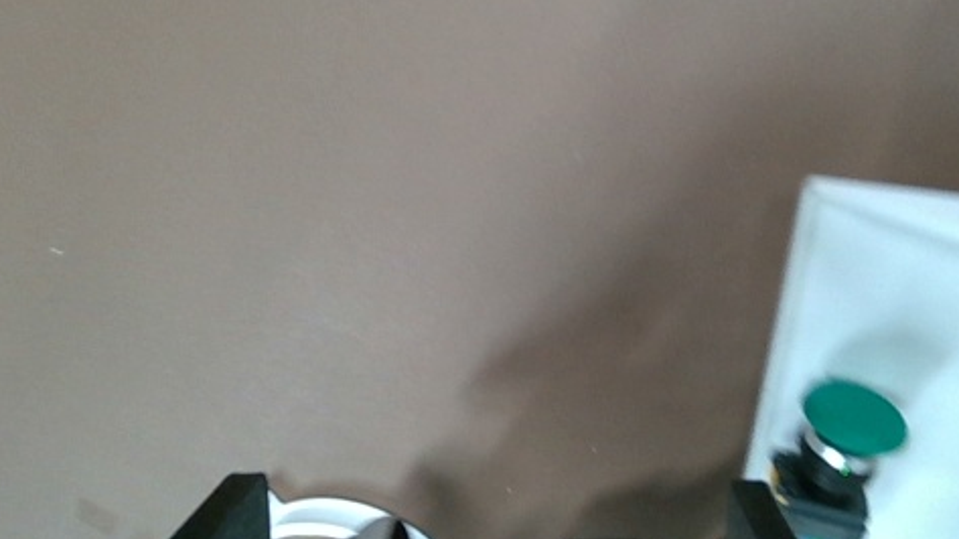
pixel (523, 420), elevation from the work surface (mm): 0
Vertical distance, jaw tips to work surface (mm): 233
